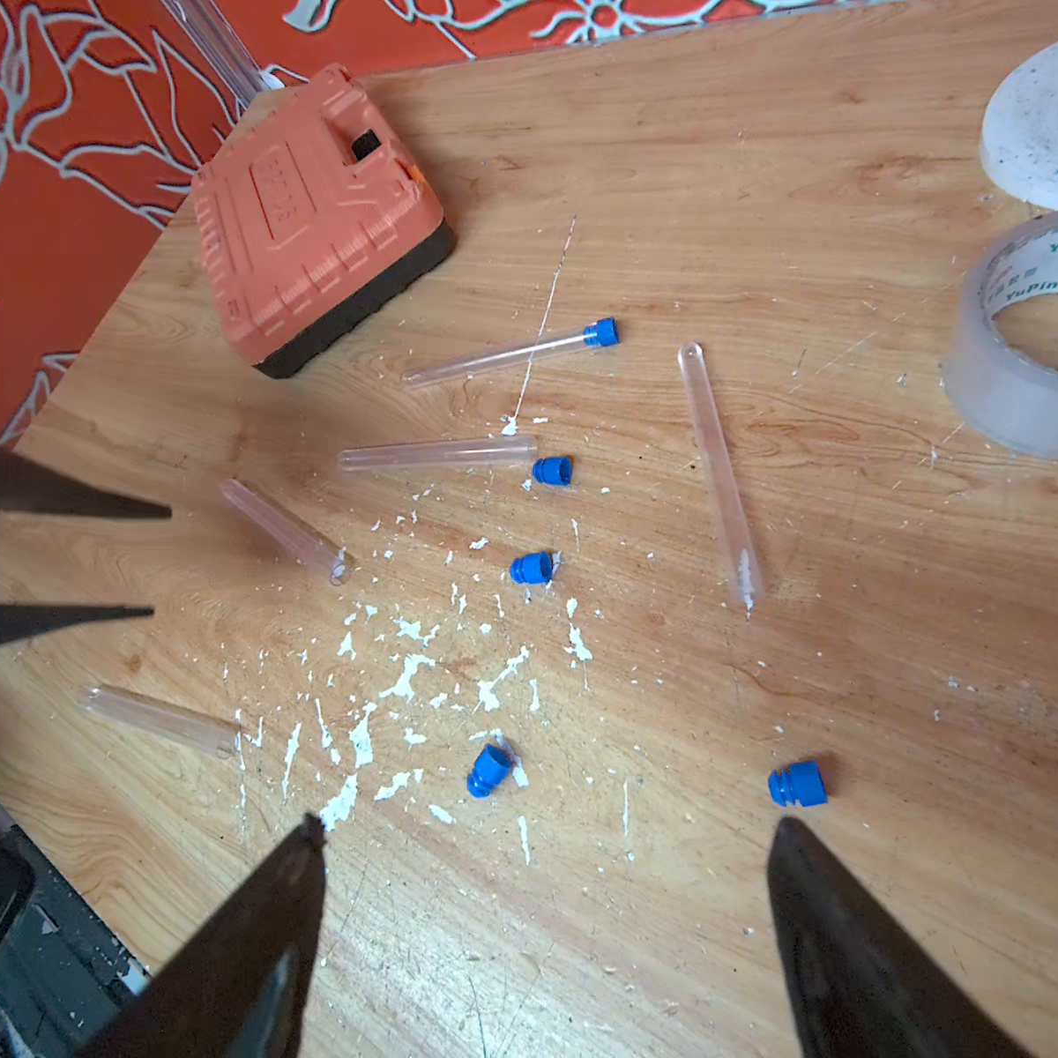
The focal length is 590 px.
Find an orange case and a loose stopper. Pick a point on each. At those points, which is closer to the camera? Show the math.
Orange case: at (309, 210), depth ≈ 47.9 cm
Loose stopper: at (798, 786), depth ≈ 24.1 cm
Compare the depths: 24.1 < 47.9
Answer: loose stopper
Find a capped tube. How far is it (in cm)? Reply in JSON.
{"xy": [509, 353], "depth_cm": 41.5}
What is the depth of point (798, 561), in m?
0.289
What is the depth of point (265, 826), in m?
0.334
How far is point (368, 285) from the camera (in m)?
0.461
